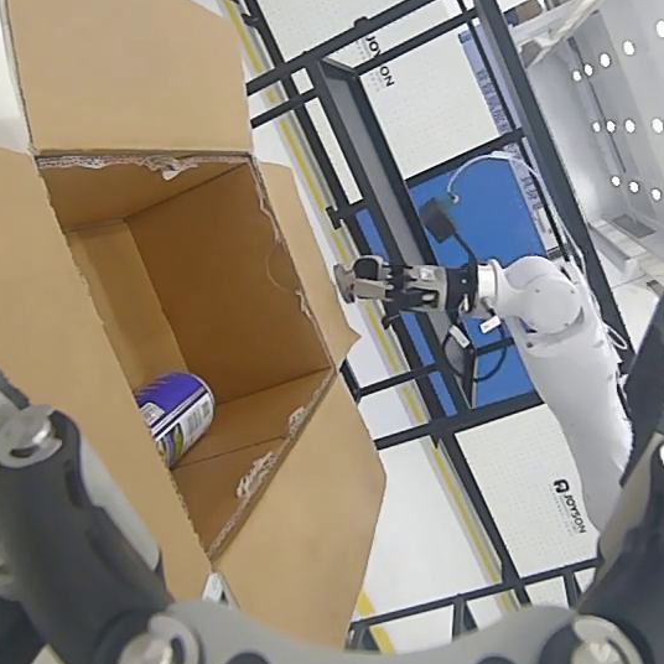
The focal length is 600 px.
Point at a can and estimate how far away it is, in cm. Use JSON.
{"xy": [180, 406], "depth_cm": 47.9}
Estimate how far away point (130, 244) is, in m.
0.607
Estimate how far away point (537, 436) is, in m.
3.427
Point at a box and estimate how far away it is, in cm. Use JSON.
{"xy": [119, 253], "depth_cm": 58.2}
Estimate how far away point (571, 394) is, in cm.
73.5
